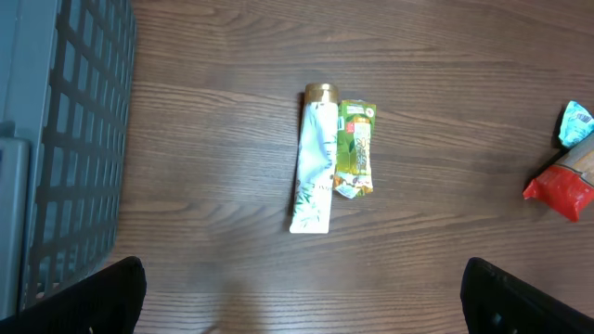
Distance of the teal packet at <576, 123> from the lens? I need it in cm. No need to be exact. 54 centimetres
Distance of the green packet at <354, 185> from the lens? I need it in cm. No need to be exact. 42 centimetres
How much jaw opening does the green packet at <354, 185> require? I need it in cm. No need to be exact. 4 centimetres
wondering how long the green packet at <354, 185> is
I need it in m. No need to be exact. 0.14 metres
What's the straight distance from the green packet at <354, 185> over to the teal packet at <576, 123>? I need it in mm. 462 millimetres
